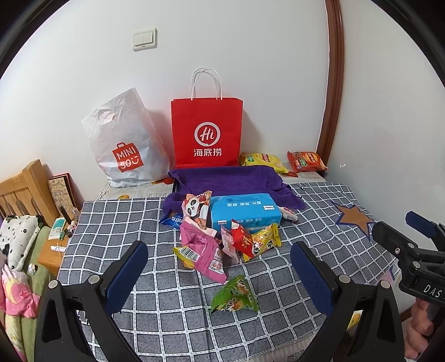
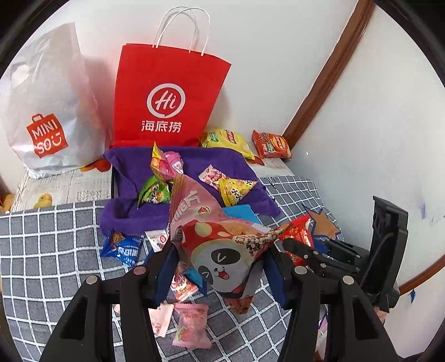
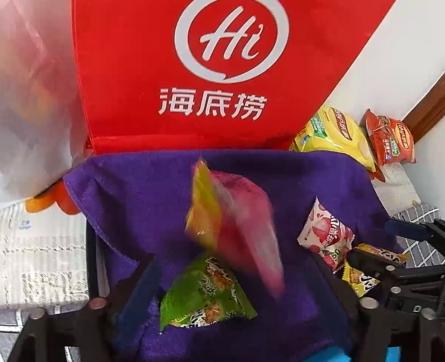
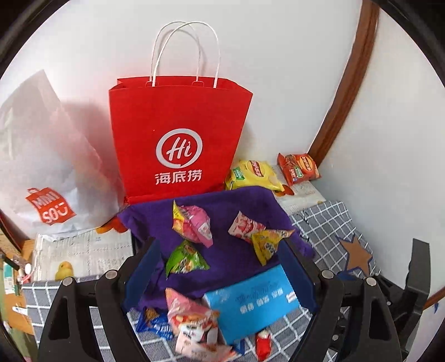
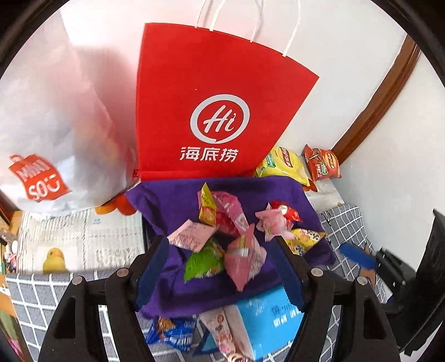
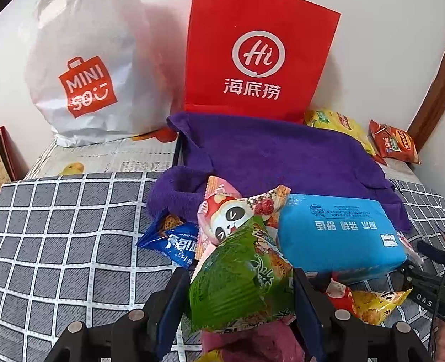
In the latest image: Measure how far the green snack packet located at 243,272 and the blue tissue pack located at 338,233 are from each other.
Roughly 5.2 in in a straight line.
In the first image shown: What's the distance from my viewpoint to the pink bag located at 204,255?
Its depth is about 10.8 in.
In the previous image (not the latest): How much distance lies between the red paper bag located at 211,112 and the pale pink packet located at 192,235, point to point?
Around 6.6 in, point to point.
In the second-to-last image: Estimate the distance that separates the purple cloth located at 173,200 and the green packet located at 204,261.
About 5.0 in apart.
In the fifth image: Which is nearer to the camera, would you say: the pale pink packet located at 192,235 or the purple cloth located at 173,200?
I'd say the pale pink packet.
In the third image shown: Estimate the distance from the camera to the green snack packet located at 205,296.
5.7 in.
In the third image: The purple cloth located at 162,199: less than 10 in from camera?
Yes.
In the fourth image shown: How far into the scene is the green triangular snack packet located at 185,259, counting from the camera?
The green triangular snack packet located at 185,259 sits about 10.1 in away.
